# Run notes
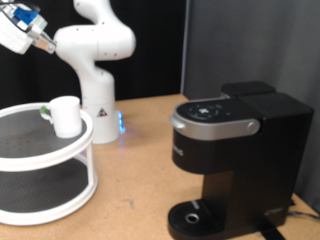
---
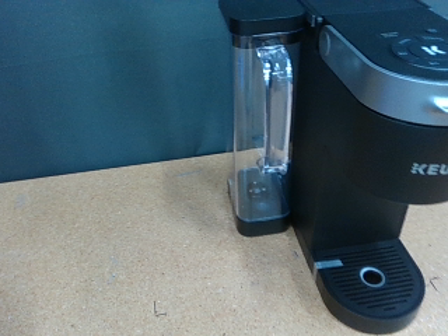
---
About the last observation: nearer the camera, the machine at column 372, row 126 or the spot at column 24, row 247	machine at column 372, row 126
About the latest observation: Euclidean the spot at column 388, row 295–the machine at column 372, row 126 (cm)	23.7
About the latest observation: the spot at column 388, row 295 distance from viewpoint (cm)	48.7
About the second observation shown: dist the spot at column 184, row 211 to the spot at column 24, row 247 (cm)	22.5
